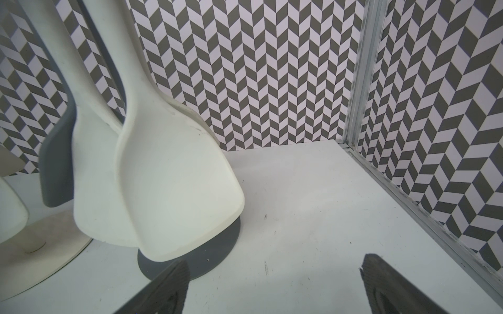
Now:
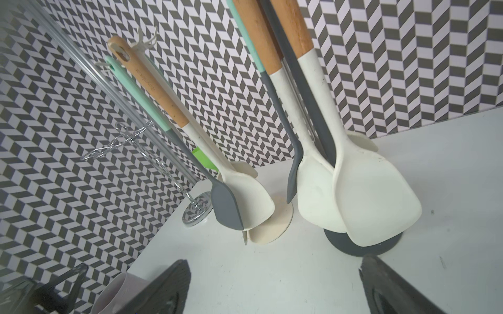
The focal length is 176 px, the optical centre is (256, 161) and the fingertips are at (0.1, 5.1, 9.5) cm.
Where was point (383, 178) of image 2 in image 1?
[200, 155]
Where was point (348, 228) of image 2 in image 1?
[140, 235]
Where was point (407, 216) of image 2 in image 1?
[227, 212]
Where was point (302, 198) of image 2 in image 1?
[82, 194]
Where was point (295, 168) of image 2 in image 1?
[67, 134]
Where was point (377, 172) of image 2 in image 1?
[191, 146]
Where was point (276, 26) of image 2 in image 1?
out of view
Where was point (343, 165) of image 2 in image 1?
[138, 123]
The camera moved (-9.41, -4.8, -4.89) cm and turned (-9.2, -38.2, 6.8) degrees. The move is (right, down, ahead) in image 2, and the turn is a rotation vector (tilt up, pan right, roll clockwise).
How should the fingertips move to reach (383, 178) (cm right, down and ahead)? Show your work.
Same point in image 1: (200, 155)
Lens distortion: small
With the camera's turn undone = (200, 155) rotated by (9.2, 38.2, -6.8) degrees = (320, 124)
Parallax in x = 320 - 383 = -63 px
Pixels from centre = 320 - 256 = 64 px
Depth = (focal length * move right - pixels from centre * move ahead) / parallax = (176 * (-9.41) - 64 * (-4.89)) / (-63) = (-1656.16 - (-312.96)) / (-63) = -1343.2 / (-63) = 21.3 cm
Right of the camera = (x - centre x) * depth / focal length = (383 - 256) * 21.3 / 176 = 15.4 cm
Down from the camera = (y - centre y) * depth / focal length = (178 - 161) * 21.3 / 176 = 2.1 cm
Offset = (right, down, depth) - fingertips = (15.4, 2.1, 21.3) - (0.1, 5.1, 9.5) = (15.3, -3.0, 11.8) cm
Would closing now pinch that exact spot? no
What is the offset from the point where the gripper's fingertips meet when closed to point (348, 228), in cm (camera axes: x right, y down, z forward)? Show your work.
Same point in image 1: (140, 235)
Lens distortion: small
With the camera's turn undone = (140, 235) rotated by (9.2, 38.2, -6.8) degrees = (279, 199)
Parallax in x = 279 - 348 = -69 px
Pixels from centre = 279 - 256 = 23 px
Depth = (focal length * move right - pixels from centre * move ahead) / parallax = (176 * (-9.41) - 23 * (-4.89)) / (-69) = (-1656.16 - (-112.47)) / (-69) = -1543.69 / (-69) = 22.4 cm
Right of the camera ~ 11.5 cm
Down from the camera ~ 8.0 cm
Offset = (right, down, depth) - fingertips = (11.5, 8.0, 22.4) - (0.1, 5.1, 9.5) = (11.4, 2.9, 12.9) cm
Would closing now pinch that exact spot? no
